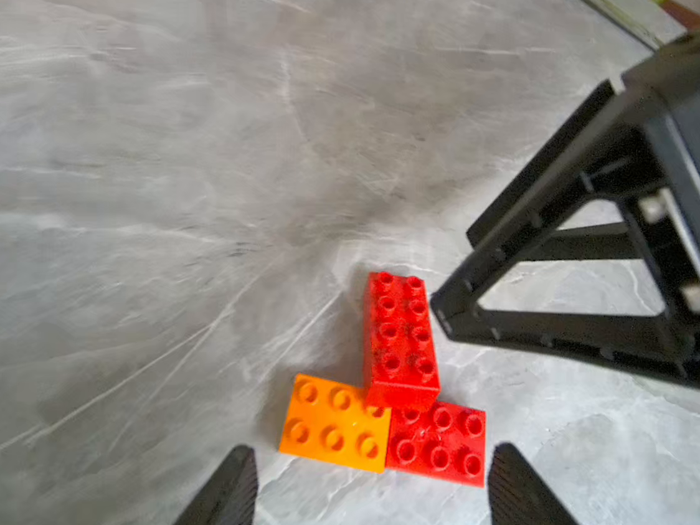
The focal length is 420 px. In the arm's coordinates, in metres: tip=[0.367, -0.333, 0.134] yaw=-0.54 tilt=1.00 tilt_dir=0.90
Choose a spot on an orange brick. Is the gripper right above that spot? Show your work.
Orange brick: at (335, 430)
Where the gripper would land: (320, 479)
Error right in the image ≈ 0.003 m
Error up in the image ≈ 0.018 m
Image right, in the arm's axes = (cos(yaw), sin(yaw)) = (cos(-0.54), sin(-0.54)) = (0.858, -0.514)
Image up, in the arm's axes = (-sin(yaw), cos(yaw)) = (0.514, 0.858)
Move = error right · image right + error up · image up = 0.003 · (0.858, -0.514) + 0.018 · (0.514, 0.858) = (0.012, 0.014) m
New position = tip + move = (0.367, -0.333) + (0.012, 0.014) = (0.379, -0.319) m
Length of the move = √(0.012² + 0.014²) = 0.018 m
Lined up (within 0.02 m)? 0.018 < 0.02, so yes
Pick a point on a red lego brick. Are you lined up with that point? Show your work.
Red lego brick: at (402, 383)
Where the gripper would land: (320, 479)
Error right in the image ≈ 0.030 m
Error up in the image ≈ 0.034 m
Image right, in the arm's axes = (cos(yaw), sin(yaw)) = (cos(-0.54), sin(-0.54)) = (0.858, -0.514)
Image up, in the arm's axes = (-sin(yaw), cos(yaw)) = (0.514, 0.858)
Move = error right · image right + error up · image up = 0.030 · (0.858, -0.514) + 0.034 · (0.514, 0.858) = (0.043, 0.014) m
New position = tip + move = (0.367, -0.333) + (0.043, 0.014) = (0.410, -0.319) m
Length of the move = √(0.043² + 0.014²) = 0.045 m
Lined up (within 0.02 m)? 0.045 ≥ 0.02, so no
